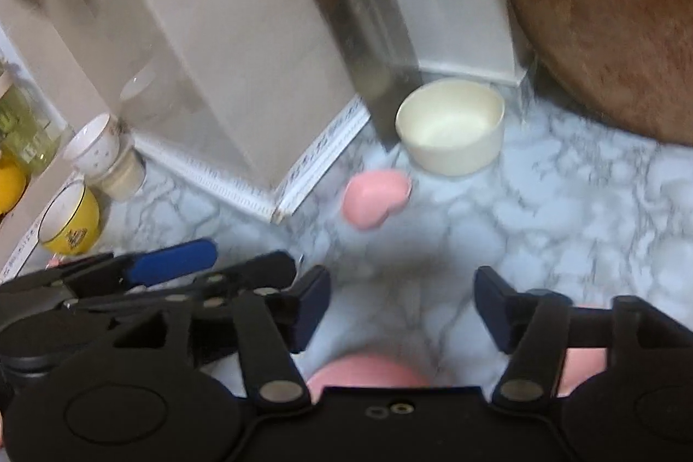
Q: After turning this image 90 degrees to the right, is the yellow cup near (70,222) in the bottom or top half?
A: top
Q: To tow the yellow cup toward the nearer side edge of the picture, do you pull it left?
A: yes
